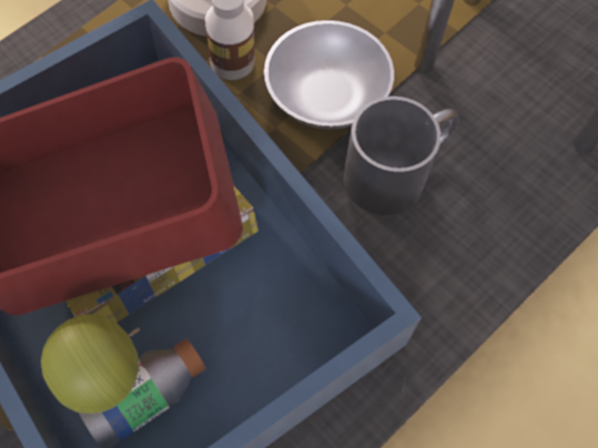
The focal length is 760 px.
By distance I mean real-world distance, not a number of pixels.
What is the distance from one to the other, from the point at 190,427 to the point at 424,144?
32.7 cm

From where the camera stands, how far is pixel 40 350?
0.647 meters

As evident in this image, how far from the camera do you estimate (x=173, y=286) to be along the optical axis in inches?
26.64

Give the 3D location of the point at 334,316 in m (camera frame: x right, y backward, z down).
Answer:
(0.031, -0.670, 0.081)

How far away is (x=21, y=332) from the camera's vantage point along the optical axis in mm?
654

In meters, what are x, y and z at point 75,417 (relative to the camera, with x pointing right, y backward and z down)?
(-0.186, -0.624, 0.162)

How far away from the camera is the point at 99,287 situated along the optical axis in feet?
1.964

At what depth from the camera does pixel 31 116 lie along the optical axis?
24.08 inches

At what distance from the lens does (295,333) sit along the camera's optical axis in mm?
662

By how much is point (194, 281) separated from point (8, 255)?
0.163m

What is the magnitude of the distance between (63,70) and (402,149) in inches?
13.19

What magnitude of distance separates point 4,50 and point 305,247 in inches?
15.60

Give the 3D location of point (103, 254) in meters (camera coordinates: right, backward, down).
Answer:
(-0.144, -0.551, 0.023)

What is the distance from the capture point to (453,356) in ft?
2.179

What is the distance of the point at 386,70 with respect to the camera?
29.64 inches

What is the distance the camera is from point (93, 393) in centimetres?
53.2
